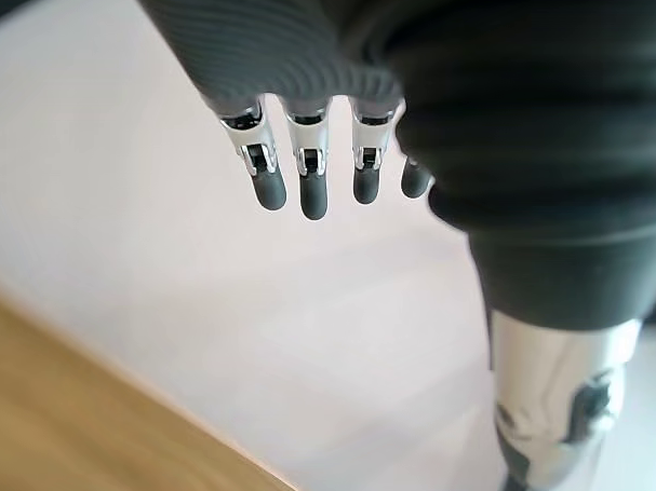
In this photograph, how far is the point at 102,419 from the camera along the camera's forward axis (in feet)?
0.409

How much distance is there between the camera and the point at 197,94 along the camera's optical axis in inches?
9.18

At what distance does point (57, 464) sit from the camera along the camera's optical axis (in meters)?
0.114

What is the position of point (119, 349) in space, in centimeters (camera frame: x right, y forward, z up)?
(-10.6, 16.7, -5.3)

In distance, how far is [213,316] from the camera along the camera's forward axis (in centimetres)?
18.9

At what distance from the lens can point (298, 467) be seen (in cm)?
18.0

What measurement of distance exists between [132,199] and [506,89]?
205 millimetres

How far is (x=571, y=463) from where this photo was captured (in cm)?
8.8

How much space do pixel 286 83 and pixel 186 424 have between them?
0.481 ft

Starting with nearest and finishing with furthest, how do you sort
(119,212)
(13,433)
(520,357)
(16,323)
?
(520,357), (13,433), (16,323), (119,212)

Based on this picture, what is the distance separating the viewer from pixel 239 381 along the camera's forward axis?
0.599 feet

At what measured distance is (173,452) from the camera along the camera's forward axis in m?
0.132

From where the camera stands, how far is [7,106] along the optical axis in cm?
18.6

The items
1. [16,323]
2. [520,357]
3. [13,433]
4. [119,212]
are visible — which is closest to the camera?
[520,357]

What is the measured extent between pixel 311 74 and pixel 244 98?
21mm

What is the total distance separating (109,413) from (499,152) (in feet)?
0.517

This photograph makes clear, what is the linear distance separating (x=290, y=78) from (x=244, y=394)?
0.542 feet

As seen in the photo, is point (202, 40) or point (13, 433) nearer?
point (202, 40)

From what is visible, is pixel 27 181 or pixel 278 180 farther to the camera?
pixel 27 181

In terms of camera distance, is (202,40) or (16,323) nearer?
(202,40)

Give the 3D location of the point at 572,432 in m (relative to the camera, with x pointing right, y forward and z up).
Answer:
(0.044, 0.056, -0.033)

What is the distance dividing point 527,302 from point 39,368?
0.537 ft

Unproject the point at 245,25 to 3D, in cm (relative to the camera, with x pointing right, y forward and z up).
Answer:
(-1.5, 6.3, 4.1)
